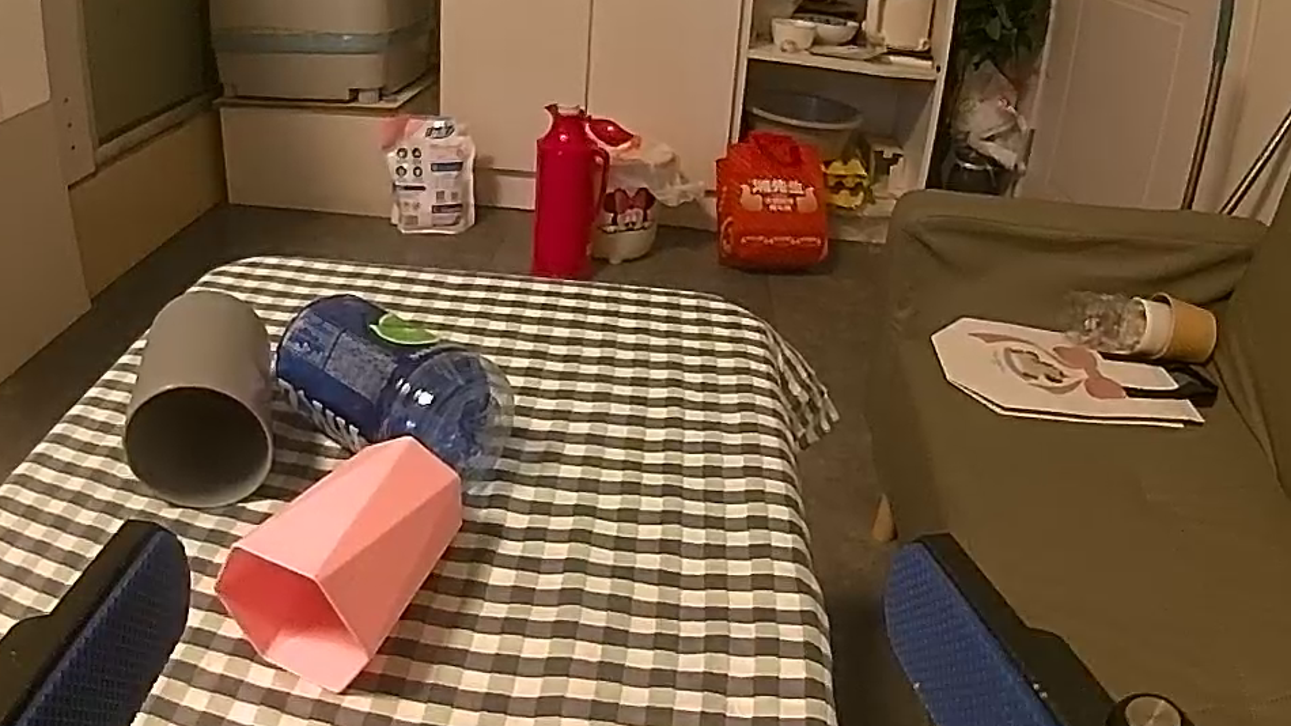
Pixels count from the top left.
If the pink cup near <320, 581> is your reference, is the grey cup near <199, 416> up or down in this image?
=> up
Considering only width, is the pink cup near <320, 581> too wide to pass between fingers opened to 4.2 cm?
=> yes
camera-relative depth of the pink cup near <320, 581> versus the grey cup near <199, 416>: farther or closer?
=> closer
